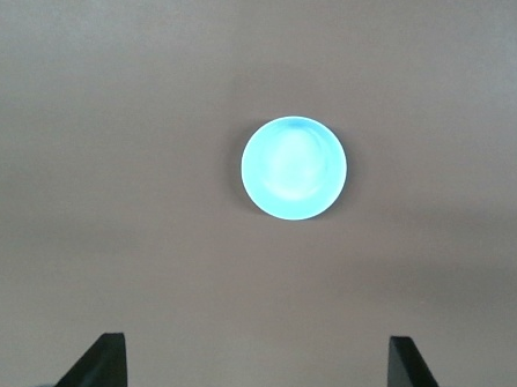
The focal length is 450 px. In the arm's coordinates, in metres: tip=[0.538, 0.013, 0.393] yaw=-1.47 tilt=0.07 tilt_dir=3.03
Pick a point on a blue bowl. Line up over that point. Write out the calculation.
Blue bowl: at (294, 168)
Where the gripper would land: (283, 175)
Offset right in the image ≈ 0.013 m
Offset up in the image ≈ 0.009 m
Image right, in the arm's axes = (cos(yaw), sin(yaw)) = (cos(-1.47), sin(-1.47)) = (0.101, -0.995)
Image up, in the arm's axes = (-sin(yaw), cos(yaw)) = (0.995, 0.101)
Move = offset right × image right + offset up × image up = 0.013 × (0.101, -0.995) + 0.009 × (0.995, 0.101) = (0.010, -0.012) m
Goal = tip + move = (0.538, 0.013) + (0.010, -0.012) = (0.548, 0.001) m
Length of the move = √(0.010² + (-0.012)²) = 0.016 m
Already lined up (within 0.02 m)? 0.016 < 0.02, so yes
